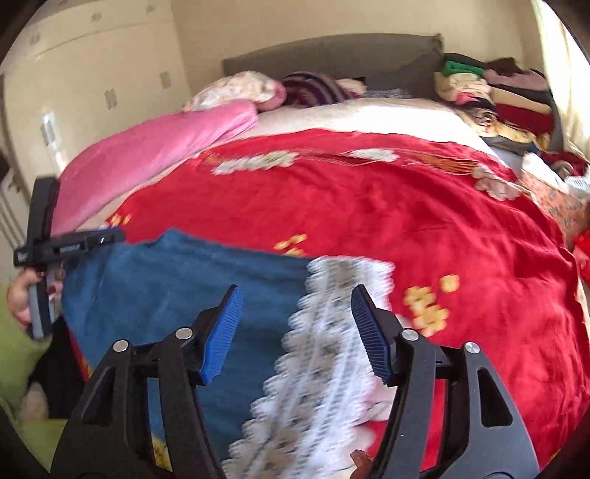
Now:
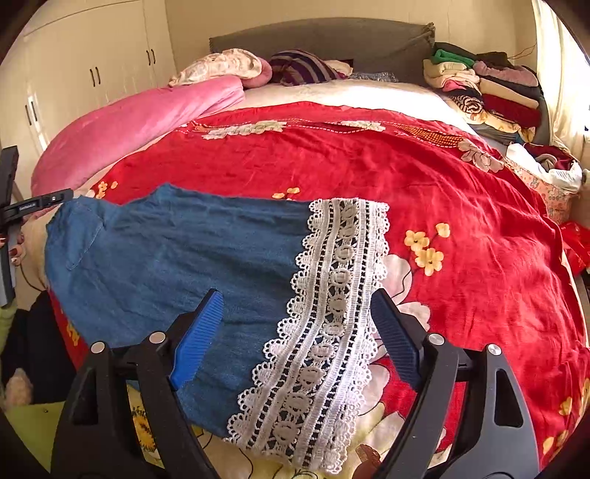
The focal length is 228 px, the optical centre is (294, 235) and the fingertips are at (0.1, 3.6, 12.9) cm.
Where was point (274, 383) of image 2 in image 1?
[262, 438]
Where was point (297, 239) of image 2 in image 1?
[293, 298]
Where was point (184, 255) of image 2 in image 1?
[187, 307]
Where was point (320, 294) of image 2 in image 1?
[311, 354]
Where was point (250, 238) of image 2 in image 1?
[249, 294]
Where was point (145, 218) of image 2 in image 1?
[152, 265]
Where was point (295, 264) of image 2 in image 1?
[288, 324]
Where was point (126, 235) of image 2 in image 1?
[134, 281]
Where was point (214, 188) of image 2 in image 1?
[219, 234]
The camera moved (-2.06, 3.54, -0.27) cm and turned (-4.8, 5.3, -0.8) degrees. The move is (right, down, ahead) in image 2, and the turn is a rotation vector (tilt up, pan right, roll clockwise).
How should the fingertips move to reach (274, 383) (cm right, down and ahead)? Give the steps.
In image 1: (262, 438)
Lens distortion: too large to triangulate
Depth: about 11.7 cm
Right of the camera: about -1.2 cm
Down from the camera: about 9.0 cm
Offset = (right, down, depth) - fingertips = (-1.2, 9.0, 11.7) - (0.1, 3.6, 12.9) = (-1.3, 5.4, -1.2) cm
Between the fingers? no
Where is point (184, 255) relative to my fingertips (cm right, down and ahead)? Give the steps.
In image 1: (187, 307)
Lens distortion: too large to triangulate
Depth: about 19.2 cm
Right of the camera: about -10.1 cm
Down from the camera: about 1.9 cm
Offset = (right, down, depth) - fingertips = (-10.1, 1.9, 19.2) - (0.1, 3.6, 12.9) = (-10.2, -1.7, 6.3) cm
Between the fingers? no
